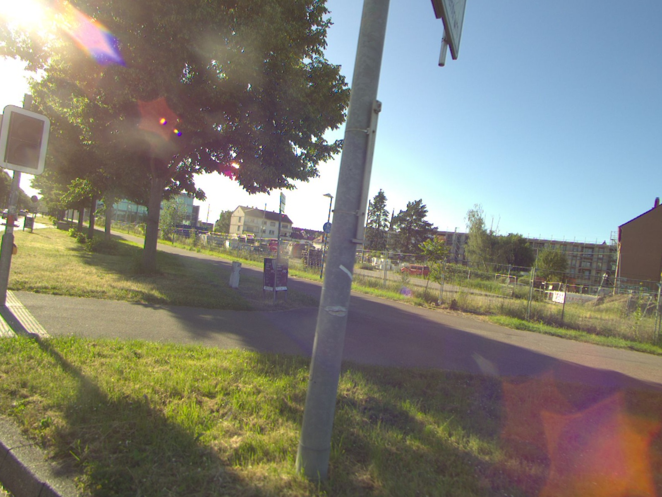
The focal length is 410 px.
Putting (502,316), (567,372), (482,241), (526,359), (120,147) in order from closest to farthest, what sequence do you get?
(567,372), (526,359), (120,147), (502,316), (482,241)

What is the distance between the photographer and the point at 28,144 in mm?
6856

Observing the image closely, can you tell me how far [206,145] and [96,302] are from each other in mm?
6187

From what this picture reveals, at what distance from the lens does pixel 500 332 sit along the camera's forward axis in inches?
449

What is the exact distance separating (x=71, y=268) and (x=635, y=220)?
58.2 meters

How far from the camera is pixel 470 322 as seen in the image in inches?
501

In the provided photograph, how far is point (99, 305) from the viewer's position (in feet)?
26.8

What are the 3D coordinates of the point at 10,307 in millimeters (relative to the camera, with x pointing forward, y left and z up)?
(6988, 5457, -959)

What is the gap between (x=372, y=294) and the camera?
1748 cm

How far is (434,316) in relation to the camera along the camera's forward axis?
1313cm

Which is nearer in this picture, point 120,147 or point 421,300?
point 120,147

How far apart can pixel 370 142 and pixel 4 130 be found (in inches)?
271

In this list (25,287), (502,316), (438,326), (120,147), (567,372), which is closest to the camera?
(567,372)

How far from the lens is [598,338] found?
1186cm

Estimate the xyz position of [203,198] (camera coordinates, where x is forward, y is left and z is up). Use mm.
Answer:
(15710, 4864, 1845)

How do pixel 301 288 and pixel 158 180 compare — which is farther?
pixel 301 288

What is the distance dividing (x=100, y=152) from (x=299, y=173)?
732 cm

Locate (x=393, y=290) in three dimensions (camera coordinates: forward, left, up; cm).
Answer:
(1895, -293, -189)

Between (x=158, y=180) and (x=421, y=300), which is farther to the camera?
(x=421, y=300)

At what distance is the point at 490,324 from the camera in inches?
505

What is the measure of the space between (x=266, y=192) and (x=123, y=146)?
460 centimetres

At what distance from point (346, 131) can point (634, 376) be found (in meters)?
8.45

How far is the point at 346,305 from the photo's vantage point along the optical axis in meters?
2.55
